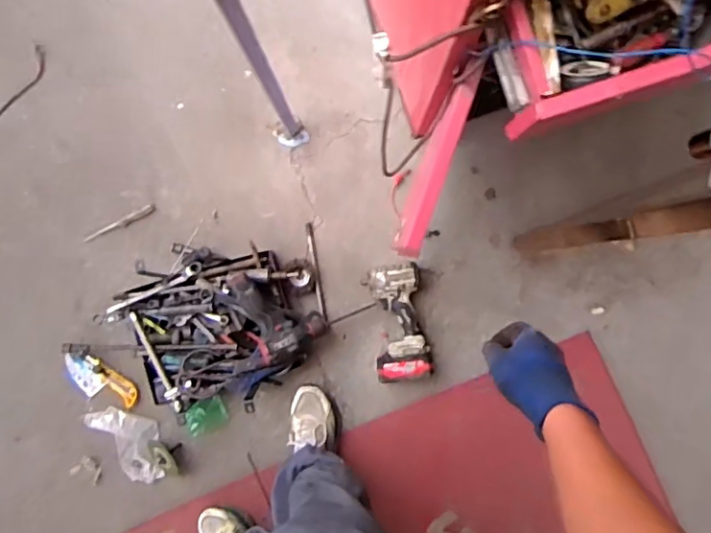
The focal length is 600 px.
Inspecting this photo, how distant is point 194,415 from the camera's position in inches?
47.08

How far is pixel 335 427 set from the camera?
1216mm

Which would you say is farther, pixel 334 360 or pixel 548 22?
pixel 334 360

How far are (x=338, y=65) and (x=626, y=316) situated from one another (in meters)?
0.791

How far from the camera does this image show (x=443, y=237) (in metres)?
1.277

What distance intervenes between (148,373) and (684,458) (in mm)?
1095

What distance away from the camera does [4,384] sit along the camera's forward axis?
44.81 inches

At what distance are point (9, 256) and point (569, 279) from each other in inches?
45.62

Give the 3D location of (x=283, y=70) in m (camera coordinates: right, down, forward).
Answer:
(-0.155, -0.422, 1.274)

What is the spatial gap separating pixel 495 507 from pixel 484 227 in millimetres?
568

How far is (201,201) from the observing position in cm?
125.1

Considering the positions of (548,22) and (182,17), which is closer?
(548,22)

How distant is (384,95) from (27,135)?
30.31 inches

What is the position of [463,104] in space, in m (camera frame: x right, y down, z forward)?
(0.129, -0.194, 0.729)

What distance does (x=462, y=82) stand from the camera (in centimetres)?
73.7

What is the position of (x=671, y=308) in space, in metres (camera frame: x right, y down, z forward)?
(0.640, 0.085, 1.267)

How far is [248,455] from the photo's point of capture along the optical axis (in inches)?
47.69

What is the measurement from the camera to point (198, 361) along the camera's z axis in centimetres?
115.3

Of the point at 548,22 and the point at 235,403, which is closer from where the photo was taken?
the point at 548,22

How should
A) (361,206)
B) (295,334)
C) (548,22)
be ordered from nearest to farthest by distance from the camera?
1. (548,22)
2. (295,334)
3. (361,206)

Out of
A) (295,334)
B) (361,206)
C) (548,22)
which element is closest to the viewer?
(548,22)

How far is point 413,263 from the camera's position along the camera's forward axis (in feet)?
4.049

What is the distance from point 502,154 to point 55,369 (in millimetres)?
1012
